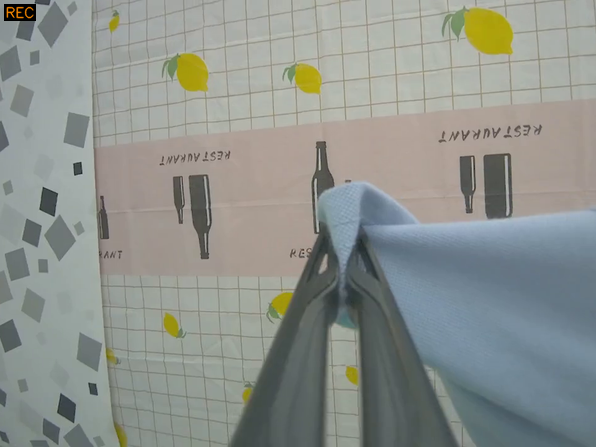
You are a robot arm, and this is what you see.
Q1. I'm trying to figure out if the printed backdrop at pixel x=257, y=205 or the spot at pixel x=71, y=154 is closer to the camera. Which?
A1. the printed backdrop at pixel x=257, y=205

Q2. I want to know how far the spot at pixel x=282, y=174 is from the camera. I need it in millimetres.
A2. approx. 623mm

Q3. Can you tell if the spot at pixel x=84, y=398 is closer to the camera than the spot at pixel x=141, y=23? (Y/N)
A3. N

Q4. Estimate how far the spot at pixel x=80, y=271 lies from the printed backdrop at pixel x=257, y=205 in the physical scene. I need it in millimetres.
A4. approx. 506mm

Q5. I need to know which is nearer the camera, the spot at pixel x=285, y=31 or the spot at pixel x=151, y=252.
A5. the spot at pixel x=285, y=31

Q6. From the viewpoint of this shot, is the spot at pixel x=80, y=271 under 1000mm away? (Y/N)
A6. Y

